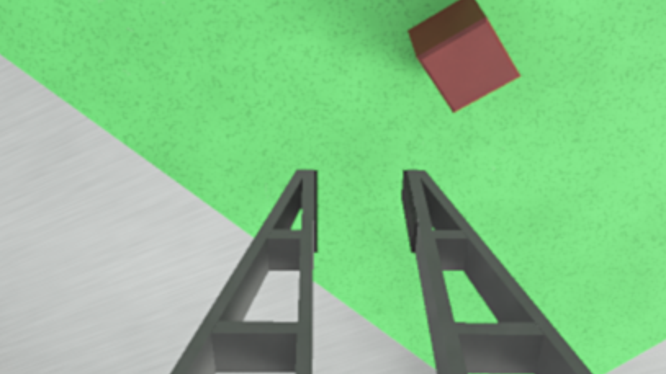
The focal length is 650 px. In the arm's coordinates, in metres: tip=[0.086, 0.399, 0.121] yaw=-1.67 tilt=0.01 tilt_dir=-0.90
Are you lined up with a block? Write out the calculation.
Block: at (462, 53)
Spot straight below the gripper: (341, 12)
Gap right in the picture ≈ 0.043 m
Gap up in the picture ≈ -0.005 m
Picture right, in the arm's axes = (cos(yaw), sin(yaw)) = (cos(-1.67), sin(-1.67)) = (-0.099, -0.995)
Picture up, in the arm's axes = (-sin(yaw), cos(yaw)) = (0.995, -0.099)
Move = gap right × picture right + gap up × picture up = 0.043 × (-0.099, -0.995) + (-0.005) × (0.995, -0.099) = (-0.009, -0.042) m
Goal = tip + move = (0.086, 0.399) + (-0.009, -0.042) = (0.077, 0.357) m
Length of the move = √((-0.009)² + (-0.042)²) = 0.043 m
Lined up (within 0.02 m)? 0.043 ≥ 0.02, so no
